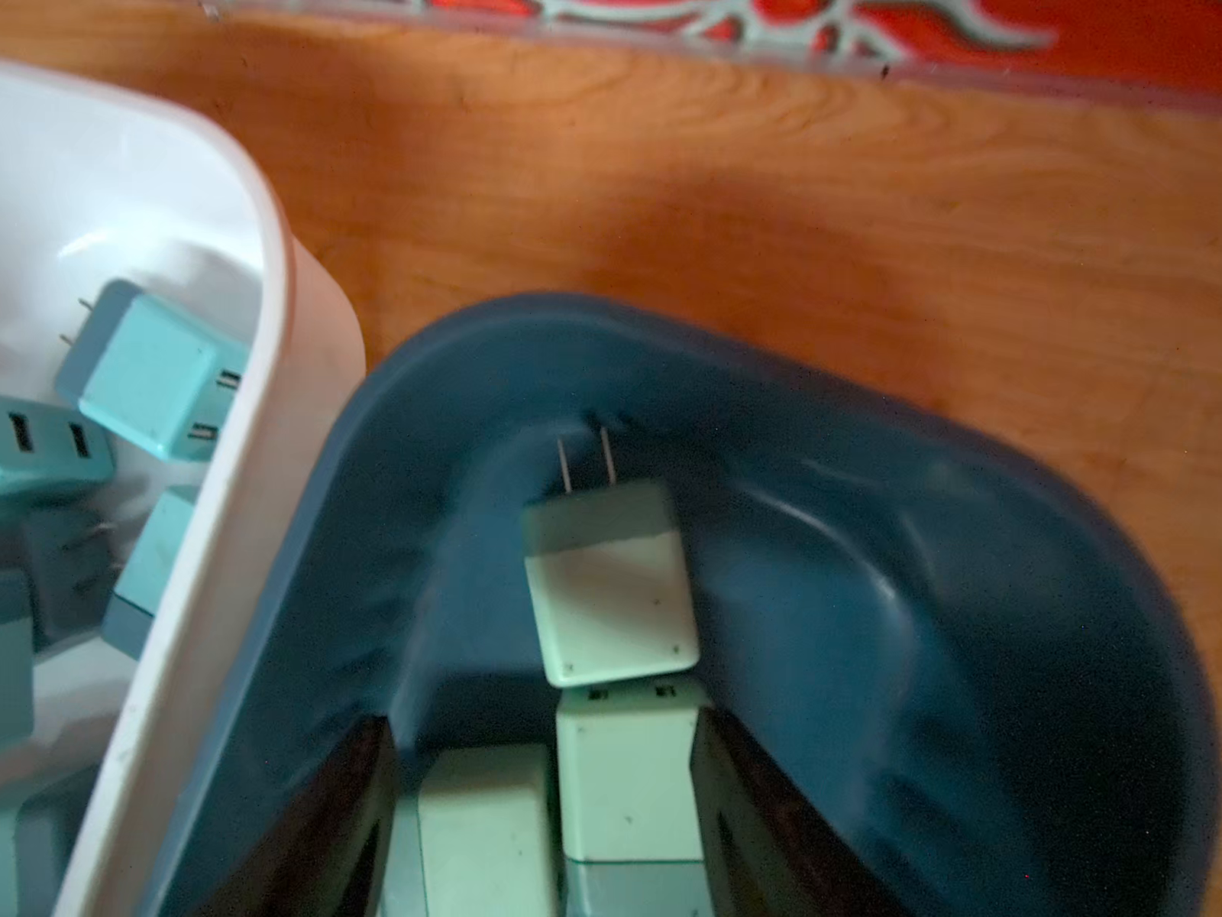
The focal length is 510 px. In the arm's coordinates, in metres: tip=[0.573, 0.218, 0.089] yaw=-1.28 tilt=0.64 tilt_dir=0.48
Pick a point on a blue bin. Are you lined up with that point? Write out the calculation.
Blue bin: at (948, 651)
Spot straight below the gripper: (565, 684)
Gap right in the image ≈ 0.095 m
Gap up in the image ≈ 0.008 m
Image right, in the arm's axes = (cos(yaw), sin(yaw)) = (cos(-1.28), sin(-1.28)) = (0.287, -0.958)
Image up, in the arm's axes = (-sin(yaw), cos(yaw)) = (0.958, 0.287)
Move = gap right × image right + gap up × image up = 0.095 × (0.287, -0.958) + 0.008 × (0.958, 0.287) = (0.035, -0.089) m
New position = tip + move = (0.573, 0.218) + (0.035, -0.089) = (0.608, 0.129) m
Length of the move = √(0.035² + (-0.089)²) = 0.096 m
Lined up (within 0.02 m)? 0.096 ≥ 0.02, so no
